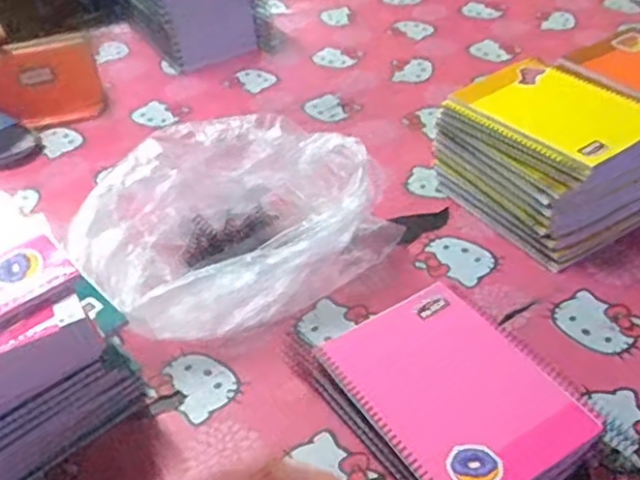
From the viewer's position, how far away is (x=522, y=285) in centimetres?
74.8

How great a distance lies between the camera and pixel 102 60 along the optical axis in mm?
1219

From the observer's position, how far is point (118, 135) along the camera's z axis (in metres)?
1.019

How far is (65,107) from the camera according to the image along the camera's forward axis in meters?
1.044

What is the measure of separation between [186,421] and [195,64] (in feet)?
2.359

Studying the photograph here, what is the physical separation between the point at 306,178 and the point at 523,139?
0.241 metres

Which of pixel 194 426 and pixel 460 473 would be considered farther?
pixel 194 426

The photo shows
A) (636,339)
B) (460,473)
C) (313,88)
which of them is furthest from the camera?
(313,88)

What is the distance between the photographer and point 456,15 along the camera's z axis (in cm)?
130.0

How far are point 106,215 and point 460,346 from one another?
15.60 inches

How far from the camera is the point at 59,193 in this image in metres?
0.929

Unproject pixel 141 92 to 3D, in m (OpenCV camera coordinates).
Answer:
(-0.291, -0.241, 1.118)

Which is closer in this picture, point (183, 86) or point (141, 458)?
point (141, 458)

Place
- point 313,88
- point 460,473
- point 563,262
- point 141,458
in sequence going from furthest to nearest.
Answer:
1. point 313,88
2. point 563,262
3. point 141,458
4. point 460,473

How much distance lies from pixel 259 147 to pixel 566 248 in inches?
14.22

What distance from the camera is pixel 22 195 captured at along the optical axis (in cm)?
90.9

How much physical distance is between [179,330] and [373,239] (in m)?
0.240

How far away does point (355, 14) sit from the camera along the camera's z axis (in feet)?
4.528

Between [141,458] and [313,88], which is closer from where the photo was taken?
[141,458]

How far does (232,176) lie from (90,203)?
16.0 cm

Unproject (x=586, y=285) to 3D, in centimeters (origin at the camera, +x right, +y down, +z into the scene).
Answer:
(28.8, 5.0, 74.8)

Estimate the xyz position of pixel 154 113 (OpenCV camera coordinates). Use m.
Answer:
(-0.255, -0.195, 1.055)

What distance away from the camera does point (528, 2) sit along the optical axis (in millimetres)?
1452
